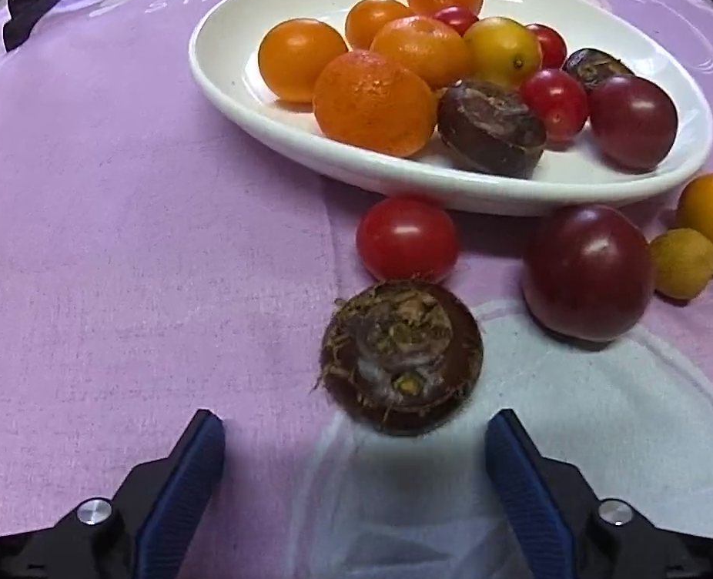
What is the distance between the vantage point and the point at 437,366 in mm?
109

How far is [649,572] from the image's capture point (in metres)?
0.06

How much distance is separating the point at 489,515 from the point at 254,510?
0.196ft

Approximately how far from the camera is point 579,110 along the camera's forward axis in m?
0.17

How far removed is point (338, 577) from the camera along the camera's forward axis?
0.325ft

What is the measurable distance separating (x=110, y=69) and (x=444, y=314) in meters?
0.25

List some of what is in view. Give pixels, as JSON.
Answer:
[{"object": "brown water chestnut", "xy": [400, 354]}]

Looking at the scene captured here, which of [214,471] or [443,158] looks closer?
[214,471]

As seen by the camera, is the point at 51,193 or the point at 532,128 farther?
the point at 51,193

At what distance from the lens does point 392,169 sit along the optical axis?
12.8cm

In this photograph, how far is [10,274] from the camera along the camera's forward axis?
15.1 centimetres

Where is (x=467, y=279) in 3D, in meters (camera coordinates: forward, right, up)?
(0.150, 0.036, 0.003)

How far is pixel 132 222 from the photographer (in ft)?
0.54

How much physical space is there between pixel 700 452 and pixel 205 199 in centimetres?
19.4

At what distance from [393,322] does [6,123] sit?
0.26 m

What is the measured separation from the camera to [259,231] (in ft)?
0.53

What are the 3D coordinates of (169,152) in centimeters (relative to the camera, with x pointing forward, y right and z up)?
(18.9, -8.1, 6.0)

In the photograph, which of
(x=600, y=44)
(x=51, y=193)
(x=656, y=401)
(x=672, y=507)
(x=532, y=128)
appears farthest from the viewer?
(x=600, y=44)
